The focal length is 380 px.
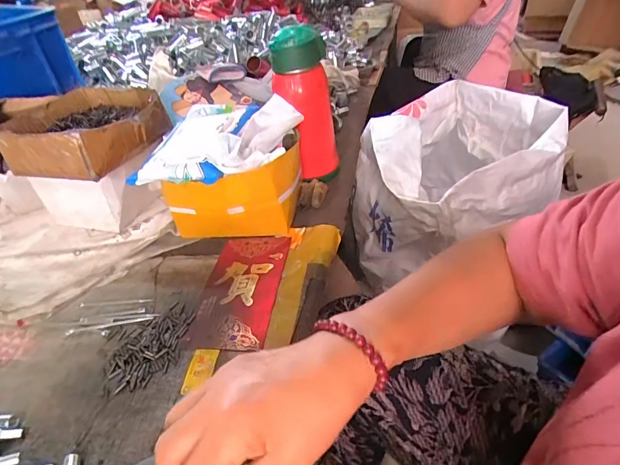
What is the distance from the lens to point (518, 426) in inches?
16.16

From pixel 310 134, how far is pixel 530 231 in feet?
1.102

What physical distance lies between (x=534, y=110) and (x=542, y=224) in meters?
0.480

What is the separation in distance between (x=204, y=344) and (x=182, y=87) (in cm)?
44.9

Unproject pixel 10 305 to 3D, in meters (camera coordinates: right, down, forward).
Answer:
(-0.336, 0.082, 0.427)

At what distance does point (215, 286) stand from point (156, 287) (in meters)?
0.072

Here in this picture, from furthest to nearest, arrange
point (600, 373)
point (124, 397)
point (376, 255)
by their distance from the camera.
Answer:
point (376, 255) → point (124, 397) → point (600, 373)

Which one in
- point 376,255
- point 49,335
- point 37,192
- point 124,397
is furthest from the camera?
point 376,255

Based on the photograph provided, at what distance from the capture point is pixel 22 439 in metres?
0.320

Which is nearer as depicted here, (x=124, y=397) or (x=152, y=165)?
(x=124, y=397)

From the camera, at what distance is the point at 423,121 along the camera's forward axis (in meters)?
0.759

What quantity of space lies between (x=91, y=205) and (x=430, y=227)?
1.578ft

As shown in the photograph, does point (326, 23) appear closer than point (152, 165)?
No

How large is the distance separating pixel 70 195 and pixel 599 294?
0.602 meters

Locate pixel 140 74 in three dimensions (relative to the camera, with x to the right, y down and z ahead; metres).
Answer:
(-0.356, -0.332, 0.801)

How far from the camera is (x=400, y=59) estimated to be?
2.151 meters

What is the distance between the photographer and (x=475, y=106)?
2.501 feet

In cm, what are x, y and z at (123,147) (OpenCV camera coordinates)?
(-23.4, -10.6, 47.7)

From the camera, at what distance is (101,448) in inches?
11.98

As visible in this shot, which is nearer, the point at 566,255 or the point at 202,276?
the point at 566,255

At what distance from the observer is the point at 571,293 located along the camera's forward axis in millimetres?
279

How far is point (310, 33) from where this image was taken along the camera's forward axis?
1.568ft

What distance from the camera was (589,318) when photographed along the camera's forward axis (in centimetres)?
27.8
